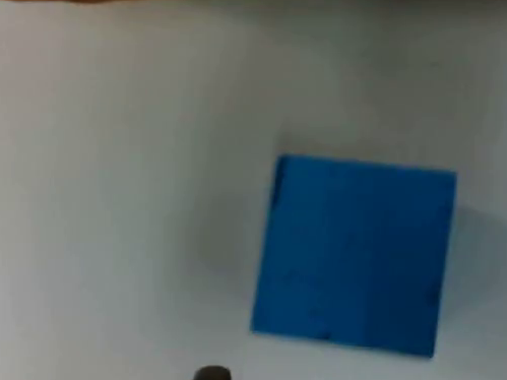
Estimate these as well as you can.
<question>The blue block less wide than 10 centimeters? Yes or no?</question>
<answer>yes</answer>
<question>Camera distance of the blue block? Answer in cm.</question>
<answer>16.5 centimeters</answer>
